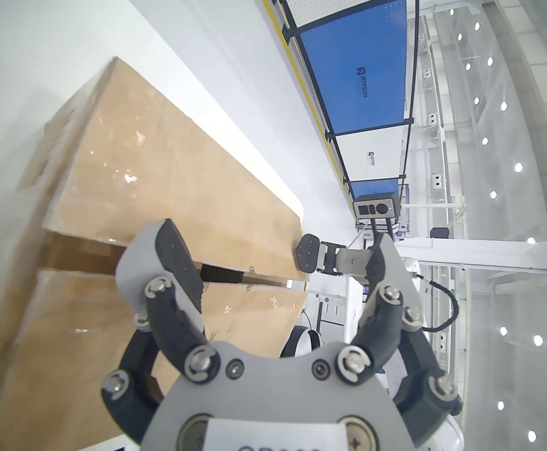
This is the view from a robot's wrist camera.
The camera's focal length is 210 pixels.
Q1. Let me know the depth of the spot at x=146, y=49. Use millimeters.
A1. 280 mm

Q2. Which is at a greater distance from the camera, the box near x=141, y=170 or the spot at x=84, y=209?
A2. The box near x=141, y=170

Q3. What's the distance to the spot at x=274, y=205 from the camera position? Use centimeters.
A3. 28.3 cm

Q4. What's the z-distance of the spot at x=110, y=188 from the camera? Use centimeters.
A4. 10.5 cm

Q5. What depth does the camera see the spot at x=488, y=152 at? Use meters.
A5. 4.204 m

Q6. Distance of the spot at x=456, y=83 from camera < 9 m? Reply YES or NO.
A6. YES

